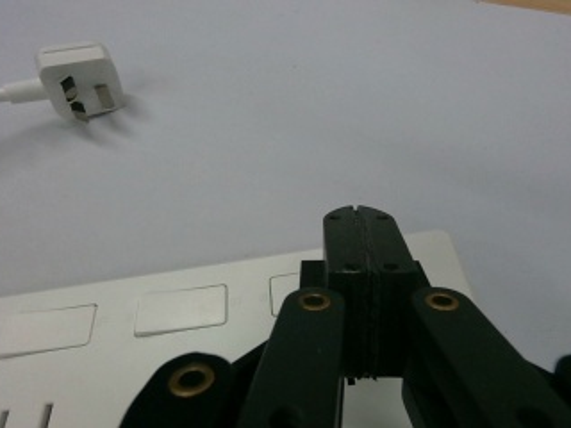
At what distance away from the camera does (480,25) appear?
0.234m

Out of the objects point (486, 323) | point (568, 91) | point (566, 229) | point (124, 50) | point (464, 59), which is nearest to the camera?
point (486, 323)

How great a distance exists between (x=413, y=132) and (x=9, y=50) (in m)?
0.284

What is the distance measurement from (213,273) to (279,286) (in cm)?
2.3

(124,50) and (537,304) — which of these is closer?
(537,304)

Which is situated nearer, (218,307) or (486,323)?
(486,323)

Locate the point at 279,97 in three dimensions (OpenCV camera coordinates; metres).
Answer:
(-0.003, -0.066, 0.219)

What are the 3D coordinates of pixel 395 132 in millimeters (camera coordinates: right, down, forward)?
(55, -41, 191)

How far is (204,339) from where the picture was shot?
0.396ft

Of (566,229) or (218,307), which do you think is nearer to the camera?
(218,307)

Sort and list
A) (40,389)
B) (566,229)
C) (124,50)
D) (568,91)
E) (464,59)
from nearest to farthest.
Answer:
1. (40,389)
2. (566,229)
3. (568,91)
4. (464,59)
5. (124,50)

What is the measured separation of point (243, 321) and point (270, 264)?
0.81 inches

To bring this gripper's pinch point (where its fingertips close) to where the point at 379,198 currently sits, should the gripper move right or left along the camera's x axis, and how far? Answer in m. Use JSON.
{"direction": "right", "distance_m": 0.022}

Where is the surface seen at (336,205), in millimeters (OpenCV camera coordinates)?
(23, -4, 171)

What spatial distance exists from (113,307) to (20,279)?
0.069 m

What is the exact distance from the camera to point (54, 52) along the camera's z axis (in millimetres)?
208

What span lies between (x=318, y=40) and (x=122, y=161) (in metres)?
0.140

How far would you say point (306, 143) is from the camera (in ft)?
0.641

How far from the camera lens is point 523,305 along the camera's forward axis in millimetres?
132

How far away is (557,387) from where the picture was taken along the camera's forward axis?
0.174 ft

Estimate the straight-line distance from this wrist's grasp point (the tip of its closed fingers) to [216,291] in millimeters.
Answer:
48

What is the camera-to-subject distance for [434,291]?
7.2 cm

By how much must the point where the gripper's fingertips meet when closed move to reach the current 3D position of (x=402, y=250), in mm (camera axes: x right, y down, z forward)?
(6, 0, -28)

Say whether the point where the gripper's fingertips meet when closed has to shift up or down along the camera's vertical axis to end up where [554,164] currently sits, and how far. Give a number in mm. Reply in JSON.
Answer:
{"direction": "up", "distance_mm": 31}

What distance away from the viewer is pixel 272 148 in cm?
19.7

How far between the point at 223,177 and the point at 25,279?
0.306 feet

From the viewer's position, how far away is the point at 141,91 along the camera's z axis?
241 mm
